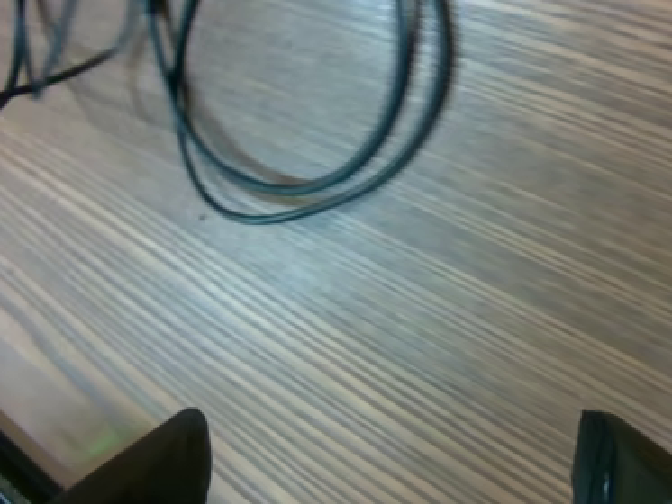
What's the camera's distance to pixel (476,283) (cm)? A rough figure will do. Say it as you would aloud. nineteen centimetres
Please report the distance between the lens and pixel (172,360). In cm, please. A rough figure will do. Say it as you would aloud. thirty centimetres
Who is nearer to the camera, pixel (409,62) or pixel (388,481)? pixel (409,62)
What distance is pixel (431,387) from the camera at (cm)? A rough figure will do. Say it as you would aloud. twenty-one centimetres
How far is pixel (193,342) from me, looking through this camera (cm)? A rough figure will do. Say it as you would aloud. twenty-eight centimetres
